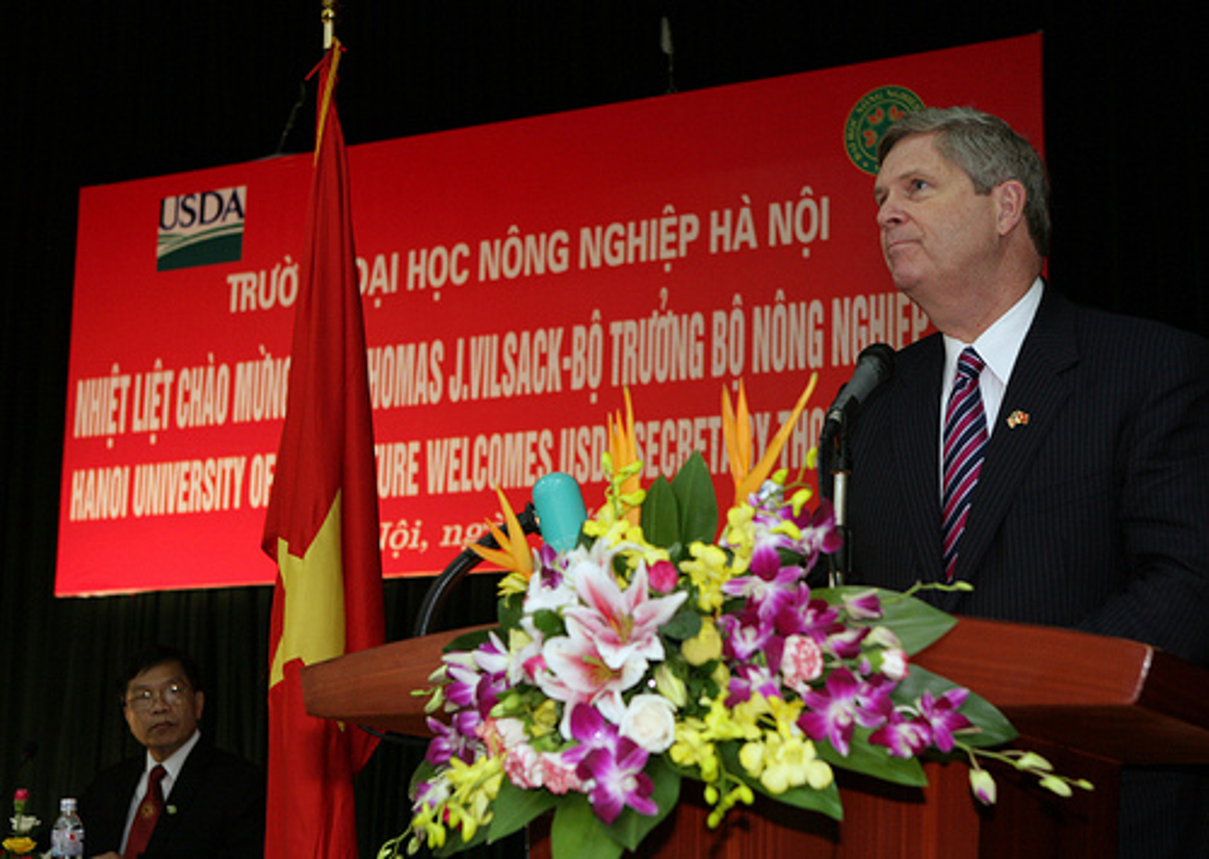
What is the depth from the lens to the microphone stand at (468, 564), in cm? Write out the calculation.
Edges: (413, 626), (536, 514)
Real size across the view ≈ 17.7 cm
Apparent size = √((536 − 413)² + (626 − 514)²) = 166 px
Focal length ≈ 1440 px
Distance from the camera = focal length × real size / apparent size = 1440 × 17.7 / 166 = 153.5 cm
